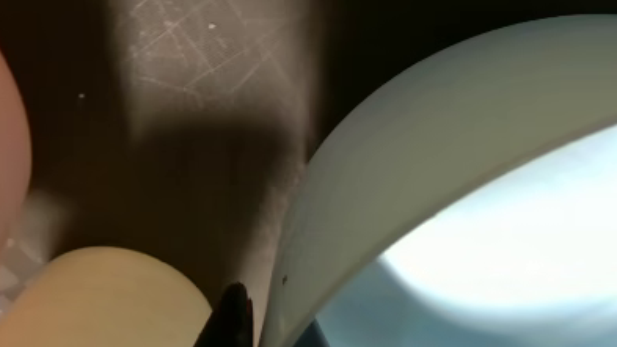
Taking point (369, 126) as the reference, how far behind it is point (372, 300) in depth, in meters? A rough figure will do. Digits only.
=> 0.04
Taking point (506, 109) as the reference, how far behind it is point (30, 266) in depth, in meters? A rough figure will do. Digits only.
=> 0.08
Taking point (291, 90) as the reference, how far behind it is point (137, 195) in depth, in meters? A rough figure will do. Digits only.
=> 0.02
How far away from the viewer does point (531, 11) sit, in meters? A rough figure will do. Digits only.
=> 0.10
